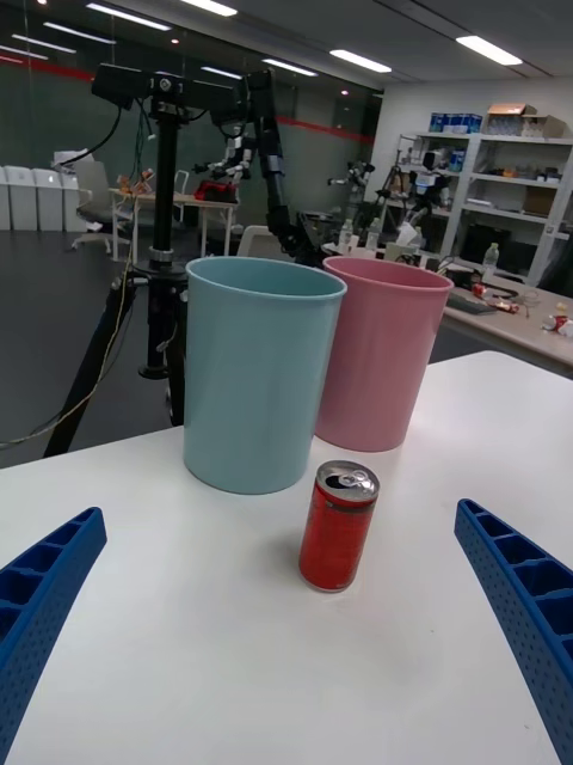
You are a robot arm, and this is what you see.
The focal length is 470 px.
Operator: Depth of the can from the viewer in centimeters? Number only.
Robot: 36.8
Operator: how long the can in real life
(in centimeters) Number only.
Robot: 11.3
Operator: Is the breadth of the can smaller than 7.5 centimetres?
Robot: yes
